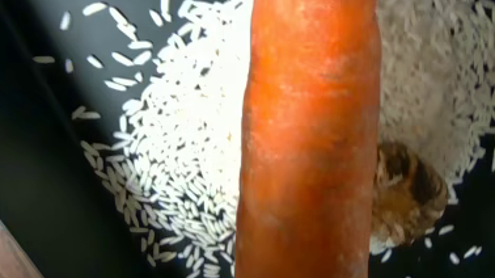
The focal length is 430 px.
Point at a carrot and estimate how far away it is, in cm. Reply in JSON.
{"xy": [312, 101], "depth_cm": 6.8}
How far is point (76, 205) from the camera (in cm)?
14.1
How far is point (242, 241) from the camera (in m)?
0.075
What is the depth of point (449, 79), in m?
0.153
